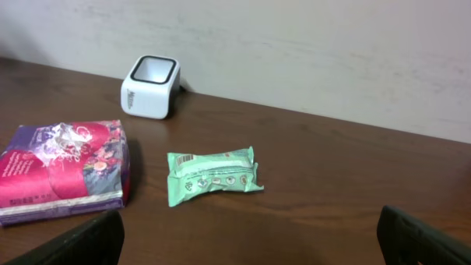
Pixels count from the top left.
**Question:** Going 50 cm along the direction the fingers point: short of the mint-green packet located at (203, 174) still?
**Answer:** nope

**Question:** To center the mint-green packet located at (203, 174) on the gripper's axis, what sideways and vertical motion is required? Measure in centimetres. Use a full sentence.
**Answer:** In the gripper's own frame, pointing the fingers straight at the mint-green packet located at (203, 174) calls for a shift of 5.6 cm left and 10.2 cm down.

